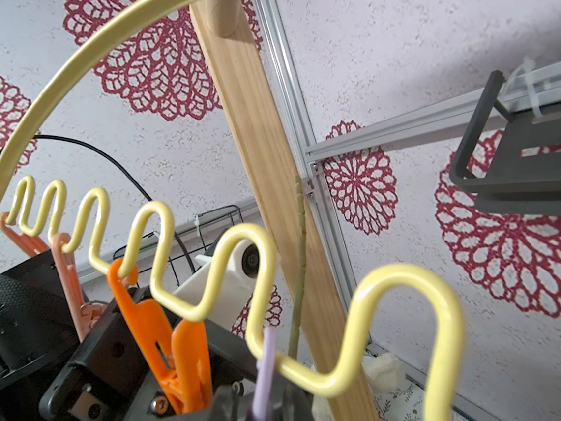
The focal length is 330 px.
1. Suppose the orange clothespin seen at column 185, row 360 is pushed on its right side, camera view. Does it slide toward the red flower seen at column 552, row 264?
no
2. To slide the orange clothespin toward the centre of the photo, which side of it should I push, left or right?
left
3. Which side edge of the frame is the red flower seen at column 552, row 264 farthest from: right or left?
left
4. Sweeping your gaze up the frame from its lower edge, which would you notice first, the red flower seen at column 552, row 264 or the orange clothespin?
the orange clothespin
5. If you crop this photo from the top edge downward, is the orange clothespin the last of the two to be cut away, compared with the red flower seen at column 552, row 264?
yes
6. Were both items moved onto the same ray from the camera without changing their distances, which would be the occluder, the orange clothespin or the red flower seen at column 552, row 264?
the orange clothespin
